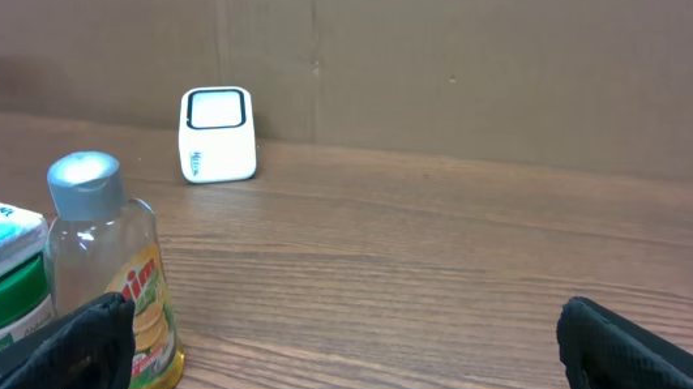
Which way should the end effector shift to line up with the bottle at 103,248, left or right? left
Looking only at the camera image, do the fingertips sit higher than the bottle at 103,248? no
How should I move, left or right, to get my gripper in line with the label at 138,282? left
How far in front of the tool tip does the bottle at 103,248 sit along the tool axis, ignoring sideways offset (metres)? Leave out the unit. 0.104
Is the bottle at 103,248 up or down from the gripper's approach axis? down
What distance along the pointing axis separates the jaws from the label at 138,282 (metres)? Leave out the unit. 0.109
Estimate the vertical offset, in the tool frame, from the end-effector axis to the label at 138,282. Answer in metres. down 0.085
